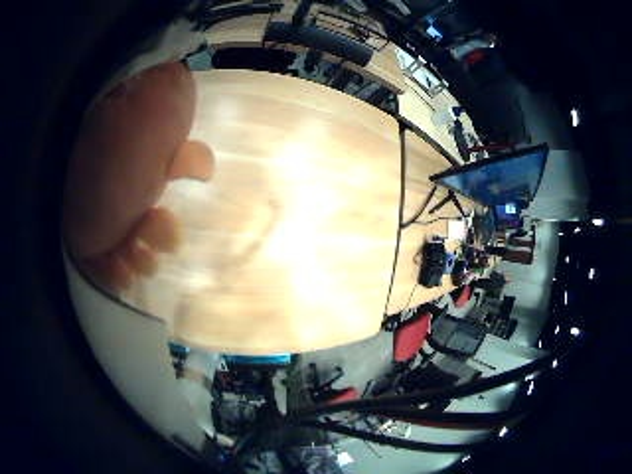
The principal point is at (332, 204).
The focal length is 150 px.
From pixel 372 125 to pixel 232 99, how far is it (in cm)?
38.8

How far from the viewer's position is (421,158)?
54.0cm

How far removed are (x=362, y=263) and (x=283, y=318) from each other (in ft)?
0.79

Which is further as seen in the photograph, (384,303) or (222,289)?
(384,303)

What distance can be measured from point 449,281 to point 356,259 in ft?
2.45

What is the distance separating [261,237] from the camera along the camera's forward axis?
284 mm

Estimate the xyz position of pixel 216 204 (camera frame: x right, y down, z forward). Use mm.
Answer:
(-229, -24, 249)

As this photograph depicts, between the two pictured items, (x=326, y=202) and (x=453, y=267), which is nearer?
(x=326, y=202)

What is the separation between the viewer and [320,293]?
0.33 meters

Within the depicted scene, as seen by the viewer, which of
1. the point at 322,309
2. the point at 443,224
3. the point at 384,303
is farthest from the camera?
the point at 443,224

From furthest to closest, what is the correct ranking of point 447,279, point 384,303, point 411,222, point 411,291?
1. point 447,279
2. point 411,291
3. point 411,222
4. point 384,303

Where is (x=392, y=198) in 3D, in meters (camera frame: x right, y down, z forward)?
(0.182, -0.052, 0.415)

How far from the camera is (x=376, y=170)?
15.44 inches

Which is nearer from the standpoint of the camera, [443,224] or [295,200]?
[295,200]

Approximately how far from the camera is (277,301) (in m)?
0.29

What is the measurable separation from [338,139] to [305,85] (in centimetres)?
18.4

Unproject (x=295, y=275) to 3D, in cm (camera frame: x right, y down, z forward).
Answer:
(-7.8, 13.1, 30.8)

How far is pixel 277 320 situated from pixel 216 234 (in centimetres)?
23.9

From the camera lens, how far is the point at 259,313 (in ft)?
0.90

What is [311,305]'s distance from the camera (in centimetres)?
32.0

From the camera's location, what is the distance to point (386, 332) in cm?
140.2

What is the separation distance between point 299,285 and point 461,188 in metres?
0.62

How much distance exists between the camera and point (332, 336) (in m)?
0.34
